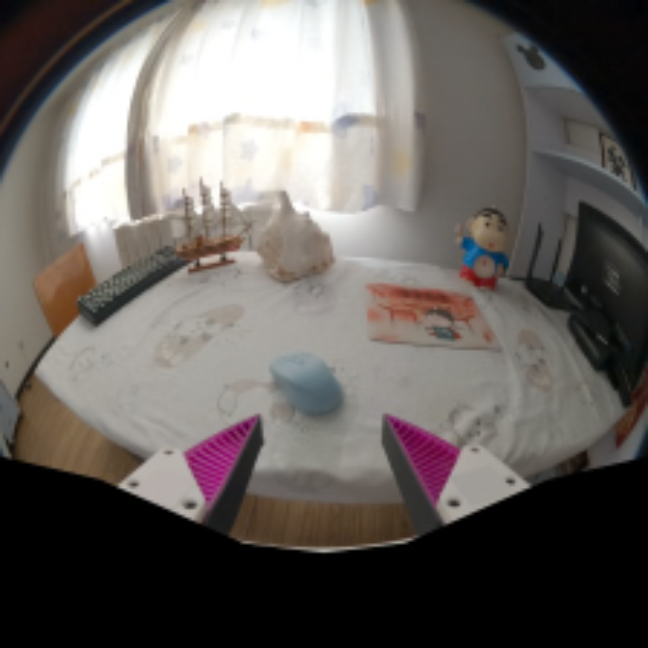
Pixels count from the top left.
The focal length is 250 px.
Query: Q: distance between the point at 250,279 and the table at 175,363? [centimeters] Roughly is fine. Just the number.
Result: 28
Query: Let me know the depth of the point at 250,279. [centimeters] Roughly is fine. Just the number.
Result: 55
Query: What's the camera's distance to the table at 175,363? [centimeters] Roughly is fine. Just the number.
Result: 33
